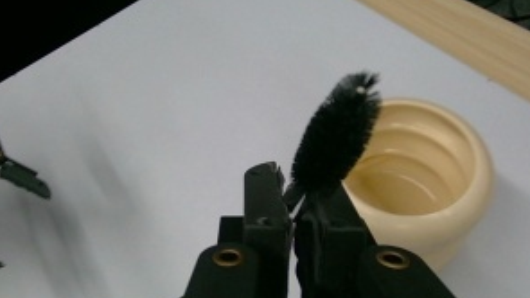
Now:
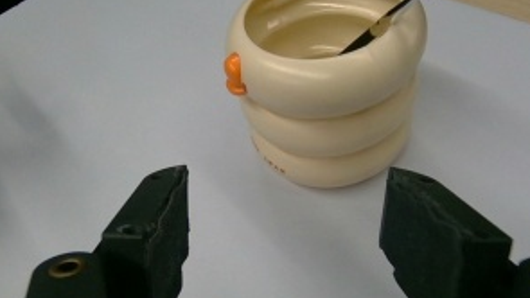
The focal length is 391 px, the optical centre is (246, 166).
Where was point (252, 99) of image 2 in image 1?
hidden
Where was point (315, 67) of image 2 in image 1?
[394, 218]
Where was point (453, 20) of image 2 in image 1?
[514, 123]
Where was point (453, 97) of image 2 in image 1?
[503, 208]
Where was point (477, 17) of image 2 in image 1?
out of view
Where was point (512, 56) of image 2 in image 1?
out of view
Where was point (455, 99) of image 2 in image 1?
[505, 210]
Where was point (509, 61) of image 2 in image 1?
out of view
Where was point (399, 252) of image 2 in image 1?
on the gripper
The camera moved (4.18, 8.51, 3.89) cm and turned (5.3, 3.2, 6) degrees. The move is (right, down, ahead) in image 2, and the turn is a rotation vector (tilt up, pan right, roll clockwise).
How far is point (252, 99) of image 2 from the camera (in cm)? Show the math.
Match in image 1: hidden, so can't triangulate
Depth ≈ 20.2 cm
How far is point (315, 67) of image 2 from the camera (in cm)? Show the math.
Match in image 1: (394, 218)
Lens distortion: small
With the camera's turn undone = (394, 218) rotated by (-5.3, -3.2, -6) degrees = (378, 239)
Shift in y = 239 − 67 = 172 px
Pixels from centre = 239 − 166 = 73 px
Depth = (focal length × move down − pixels from centre × move ahead) ÷ shift = (391 × 8.51 − 73 × 3.89) ÷ 172 = (3327.41 − 283.97) ÷ 172 = 3043.44 ÷ 172 = 17.7 cm
